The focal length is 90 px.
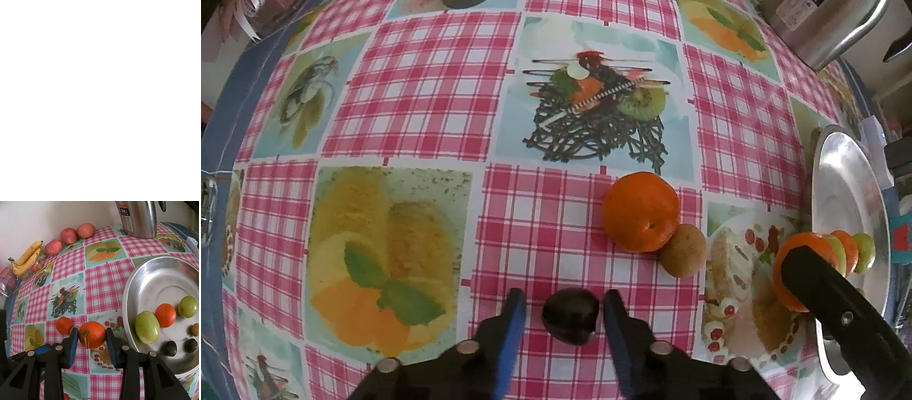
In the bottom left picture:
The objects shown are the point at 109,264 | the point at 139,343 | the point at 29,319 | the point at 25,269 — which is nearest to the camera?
the point at 139,343

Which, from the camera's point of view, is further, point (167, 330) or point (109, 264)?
point (109, 264)

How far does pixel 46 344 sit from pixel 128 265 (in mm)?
270

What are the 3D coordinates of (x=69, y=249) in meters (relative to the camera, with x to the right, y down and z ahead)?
(-0.114, -0.210, 0.326)

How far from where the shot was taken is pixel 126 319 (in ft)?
0.438

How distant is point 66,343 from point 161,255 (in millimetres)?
232

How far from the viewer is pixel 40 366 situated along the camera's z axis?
55 millimetres

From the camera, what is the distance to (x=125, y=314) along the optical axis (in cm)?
13.8

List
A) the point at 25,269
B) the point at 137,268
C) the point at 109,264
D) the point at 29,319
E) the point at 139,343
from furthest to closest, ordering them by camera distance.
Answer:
1. the point at 25,269
2. the point at 29,319
3. the point at 109,264
4. the point at 137,268
5. the point at 139,343

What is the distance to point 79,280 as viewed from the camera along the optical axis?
23.7cm

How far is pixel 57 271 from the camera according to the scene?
0.927 ft

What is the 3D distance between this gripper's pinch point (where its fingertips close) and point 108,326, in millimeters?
52

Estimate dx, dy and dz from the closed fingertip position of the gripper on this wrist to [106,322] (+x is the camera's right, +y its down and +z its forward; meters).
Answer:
(0.023, -0.004, 0.049)

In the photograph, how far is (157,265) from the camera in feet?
0.538

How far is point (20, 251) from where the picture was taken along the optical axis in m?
0.327

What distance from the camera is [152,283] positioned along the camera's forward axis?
0.171 m

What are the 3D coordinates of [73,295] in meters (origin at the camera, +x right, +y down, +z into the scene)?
(-0.064, -0.013, 0.223)

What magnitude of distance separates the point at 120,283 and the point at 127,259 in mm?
75

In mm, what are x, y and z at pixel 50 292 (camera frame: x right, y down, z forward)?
(-147, -26, 258)

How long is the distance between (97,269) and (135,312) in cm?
14.4

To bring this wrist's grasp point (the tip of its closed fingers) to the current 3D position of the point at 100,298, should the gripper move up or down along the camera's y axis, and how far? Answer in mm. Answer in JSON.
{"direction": "up", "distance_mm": 48}

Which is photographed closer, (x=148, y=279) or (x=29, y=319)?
(x=148, y=279)

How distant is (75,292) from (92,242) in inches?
8.21

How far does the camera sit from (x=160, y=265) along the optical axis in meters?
0.163

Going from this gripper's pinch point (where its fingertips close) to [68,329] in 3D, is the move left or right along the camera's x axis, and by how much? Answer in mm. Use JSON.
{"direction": "left", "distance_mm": 49}

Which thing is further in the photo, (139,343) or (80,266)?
(80,266)

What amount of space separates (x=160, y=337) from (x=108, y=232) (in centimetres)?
37.9
